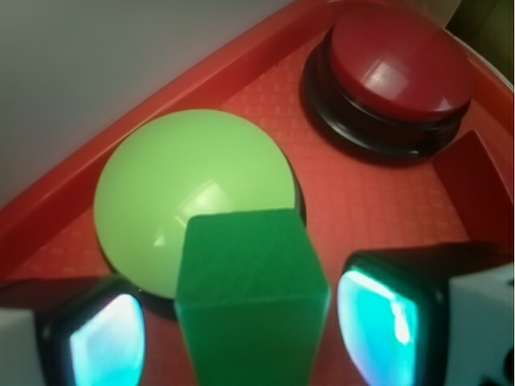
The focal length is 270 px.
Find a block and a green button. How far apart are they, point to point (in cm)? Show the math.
Block: pixel (250, 297), depth ≈ 5.0 cm
Green button: pixel (192, 193), depth ≈ 9.0 cm
Gap across the image ≈ 2.8 cm
Depth gap = 9.0 - 5.0 = 4.0 cm
Distance = √(gap across the image² + depth gap²) = √(2.8² + 4.0²) = 4.9 cm
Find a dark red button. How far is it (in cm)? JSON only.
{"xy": [394, 68], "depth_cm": 11.4}
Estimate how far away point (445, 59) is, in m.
0.118
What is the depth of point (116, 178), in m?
0.094
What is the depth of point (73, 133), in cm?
11.6
